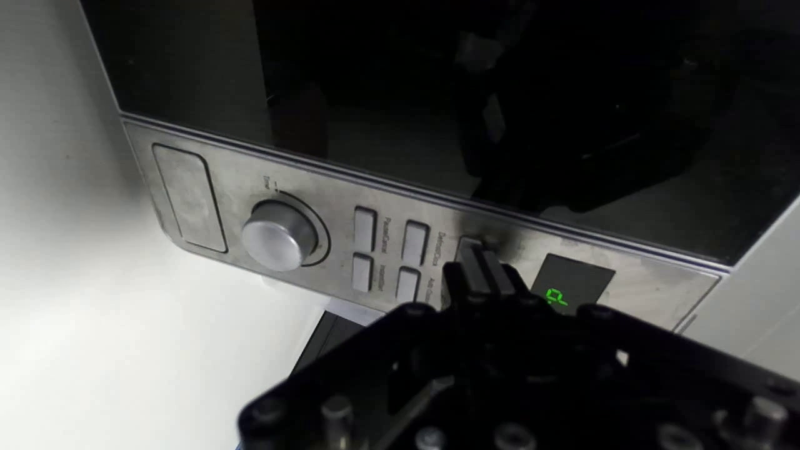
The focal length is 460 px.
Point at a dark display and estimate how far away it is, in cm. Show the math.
Position in the image: (570, 283)
Edge pixels: (536, 278), (600, 295)
Apparent span = sqrt((600 - 536)^2 + (295 - 278)^2) = 66 px
Physical span: about 2.4 cm
Depth = focal length * physical span / apparent span = 460 * 2.4 / 66 = 16.7 cm
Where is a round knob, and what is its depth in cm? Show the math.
Position in the image: (279, 235)
Edge pixels: (250, 217), (307, 256)
Apparent span = sqrt((307 - 250)^2 + (256 - 217)^2) = 69 px
Physical span: about 2.8 cm
Depth = focal length * physical span / apparent span = 460 * 2.8 / 69 = 18.7 cm
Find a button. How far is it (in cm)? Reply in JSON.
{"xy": [415, 239], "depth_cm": 18.1}
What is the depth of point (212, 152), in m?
0.185
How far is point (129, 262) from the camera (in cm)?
25.1
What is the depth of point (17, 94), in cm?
16.9
